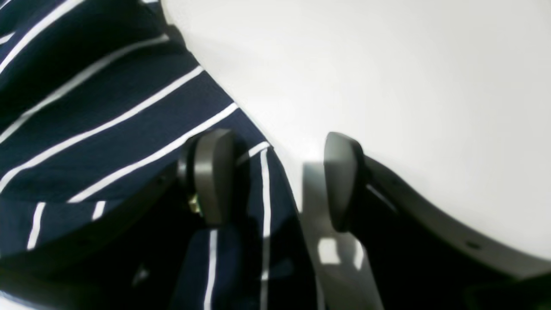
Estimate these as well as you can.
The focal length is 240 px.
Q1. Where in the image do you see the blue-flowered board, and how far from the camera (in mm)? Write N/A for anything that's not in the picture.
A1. N/A

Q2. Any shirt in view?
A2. Yes

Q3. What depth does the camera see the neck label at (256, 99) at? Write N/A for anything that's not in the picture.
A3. N/A

